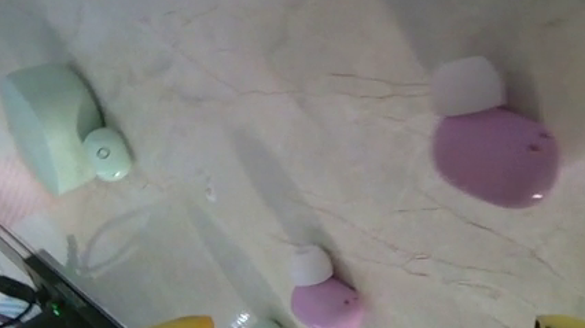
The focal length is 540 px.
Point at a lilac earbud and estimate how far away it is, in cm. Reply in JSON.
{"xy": [326, 303], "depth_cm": 14.5}
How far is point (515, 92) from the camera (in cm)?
9.2
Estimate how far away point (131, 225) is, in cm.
26.1
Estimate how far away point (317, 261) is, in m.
0.15
